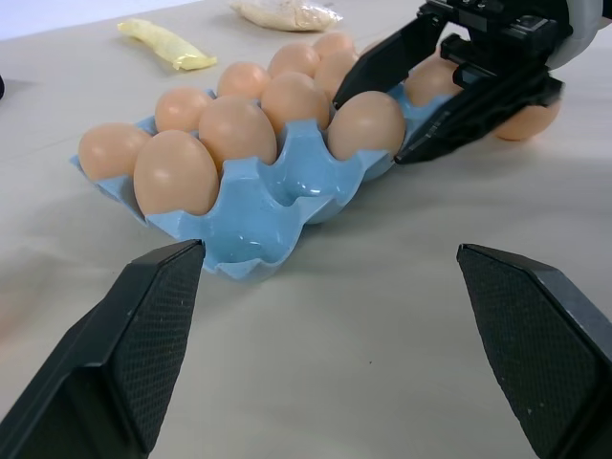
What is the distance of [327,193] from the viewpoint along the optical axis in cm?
19.2

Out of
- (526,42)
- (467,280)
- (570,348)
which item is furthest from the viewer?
(526,42)

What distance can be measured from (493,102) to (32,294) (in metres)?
0.234

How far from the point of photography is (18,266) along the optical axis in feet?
0.630

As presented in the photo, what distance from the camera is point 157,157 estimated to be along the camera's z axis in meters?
0.174

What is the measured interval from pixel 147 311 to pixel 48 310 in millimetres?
142

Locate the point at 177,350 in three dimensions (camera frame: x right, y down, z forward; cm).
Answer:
(-2.8, 2.6, 8.2)

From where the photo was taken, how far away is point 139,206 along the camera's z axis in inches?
7.15

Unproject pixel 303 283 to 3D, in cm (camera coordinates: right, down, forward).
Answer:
(-0.1, 2.5, 18.0)

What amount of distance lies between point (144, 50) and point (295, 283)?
0.405 m

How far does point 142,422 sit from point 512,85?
18.7 centimetres

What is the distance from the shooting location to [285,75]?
20.9cm

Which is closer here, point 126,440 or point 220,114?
point 126,440

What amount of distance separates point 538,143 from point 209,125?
0.687 feet

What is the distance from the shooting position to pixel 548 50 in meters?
0.168

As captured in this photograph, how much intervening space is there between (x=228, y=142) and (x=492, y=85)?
128mm

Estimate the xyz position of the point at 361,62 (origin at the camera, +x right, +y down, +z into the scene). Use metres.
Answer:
(0.032, -0.096, 0.214)

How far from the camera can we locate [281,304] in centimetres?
17.1

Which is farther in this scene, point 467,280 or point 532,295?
point 467,280

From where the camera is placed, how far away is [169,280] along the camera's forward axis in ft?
0.254

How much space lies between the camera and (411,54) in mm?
216

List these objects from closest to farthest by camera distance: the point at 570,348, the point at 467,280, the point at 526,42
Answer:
the point at 570,348, the point at 467,280, the point at 526,42

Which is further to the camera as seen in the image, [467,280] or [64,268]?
[64,268]
